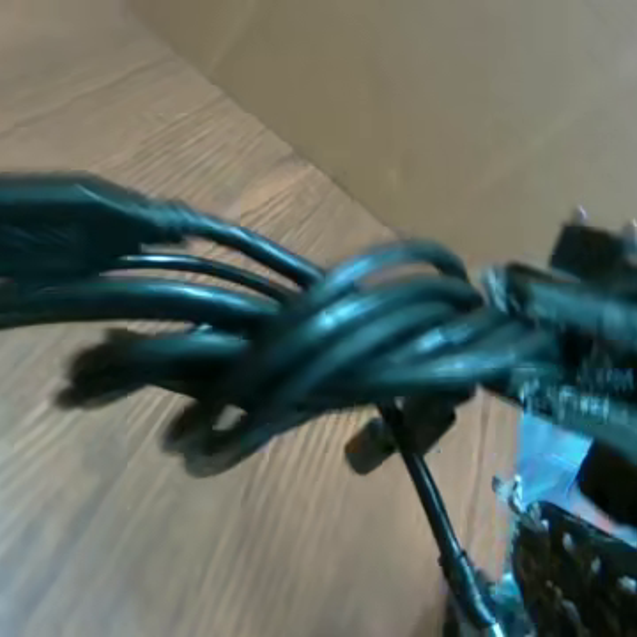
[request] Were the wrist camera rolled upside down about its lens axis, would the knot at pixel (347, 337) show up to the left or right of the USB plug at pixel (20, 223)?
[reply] left
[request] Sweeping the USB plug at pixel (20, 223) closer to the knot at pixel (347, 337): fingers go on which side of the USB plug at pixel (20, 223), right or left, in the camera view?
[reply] left
